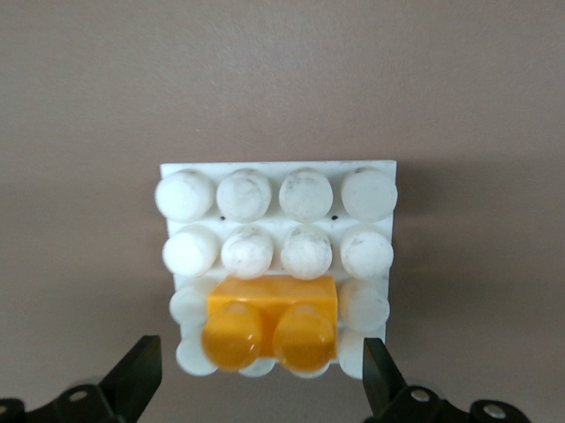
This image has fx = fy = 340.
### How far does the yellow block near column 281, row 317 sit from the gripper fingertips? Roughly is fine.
Looks like 2 cm.

